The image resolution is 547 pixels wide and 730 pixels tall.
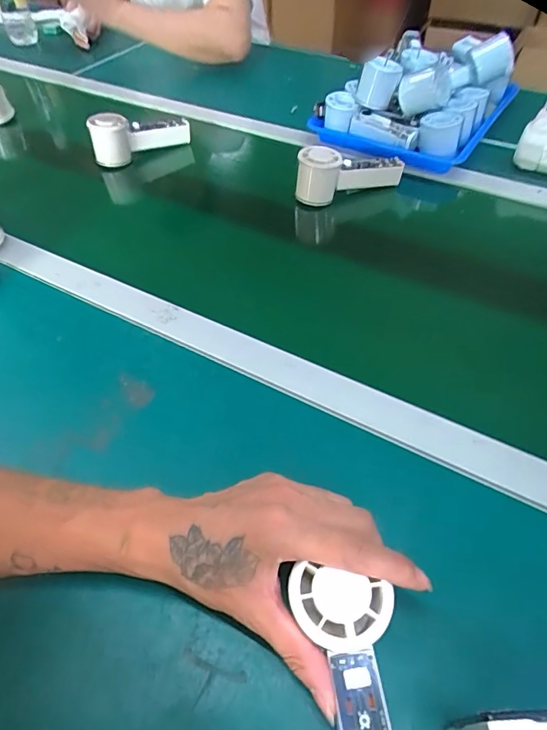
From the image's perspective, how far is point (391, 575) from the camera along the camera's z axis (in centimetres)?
24.8

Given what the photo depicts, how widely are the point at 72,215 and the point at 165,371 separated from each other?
0.62 metres

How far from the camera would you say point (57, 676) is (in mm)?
285

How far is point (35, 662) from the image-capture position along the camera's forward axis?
29.0 centimetres

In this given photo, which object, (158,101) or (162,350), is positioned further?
(158,101)

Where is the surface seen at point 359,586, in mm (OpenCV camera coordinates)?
(48, 122, 254)

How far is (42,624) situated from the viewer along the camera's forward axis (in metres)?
0.30

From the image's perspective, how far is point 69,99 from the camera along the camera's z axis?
1197 mm

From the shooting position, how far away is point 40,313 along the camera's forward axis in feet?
1.60

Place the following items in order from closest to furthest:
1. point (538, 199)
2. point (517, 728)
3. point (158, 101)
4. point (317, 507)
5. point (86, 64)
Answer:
point (517, 728), point (317, 507), point (538, 199), point (158, 101), point (86, 64)

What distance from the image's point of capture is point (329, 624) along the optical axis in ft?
0.81

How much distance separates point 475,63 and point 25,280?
731mm

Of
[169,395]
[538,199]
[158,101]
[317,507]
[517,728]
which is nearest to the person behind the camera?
[517,728]

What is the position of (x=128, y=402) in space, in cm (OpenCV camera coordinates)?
(-13.0, 3.4, 41.2)

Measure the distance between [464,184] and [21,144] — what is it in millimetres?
837

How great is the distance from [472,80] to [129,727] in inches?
35.59

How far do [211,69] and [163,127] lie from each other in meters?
0.37

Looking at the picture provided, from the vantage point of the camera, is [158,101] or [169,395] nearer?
[169,395]

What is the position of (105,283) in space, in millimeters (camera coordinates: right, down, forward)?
(-189, -91, 516)

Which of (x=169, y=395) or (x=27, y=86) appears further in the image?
(x=27, y=86)

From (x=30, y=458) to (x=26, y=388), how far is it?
88 millimetres

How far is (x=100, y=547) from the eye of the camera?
27.6 centimetres

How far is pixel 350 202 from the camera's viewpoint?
0.66 m
